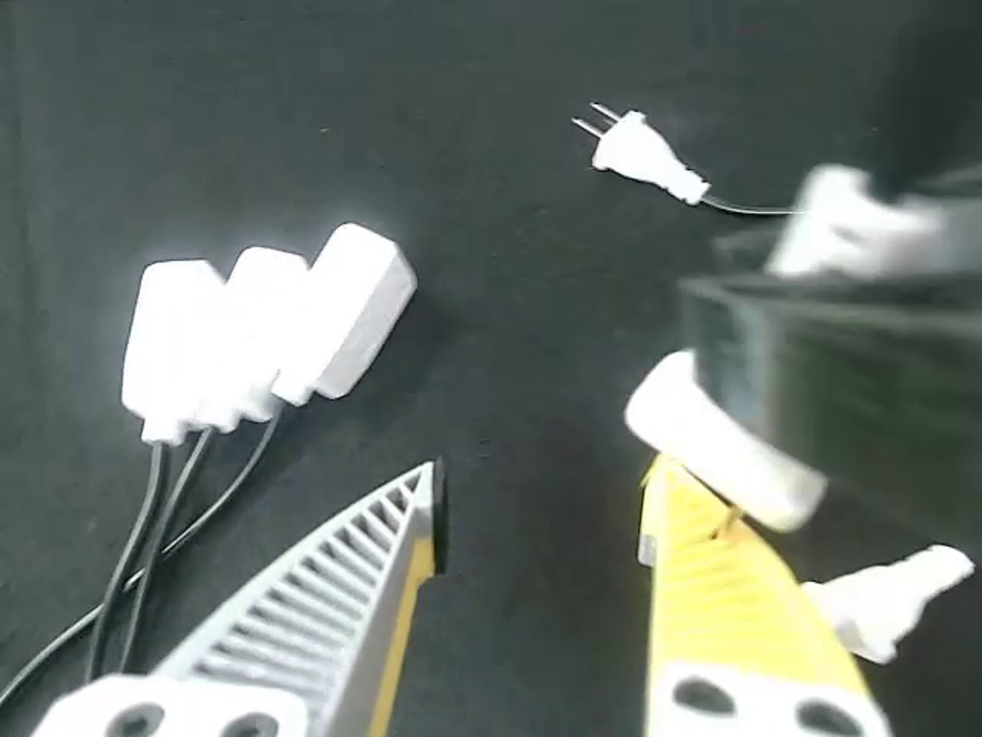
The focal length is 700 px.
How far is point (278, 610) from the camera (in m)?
0.088
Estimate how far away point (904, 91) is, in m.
0.277
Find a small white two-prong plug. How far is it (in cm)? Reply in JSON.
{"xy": [632, 149], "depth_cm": 26.6}
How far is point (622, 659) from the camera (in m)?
0.190
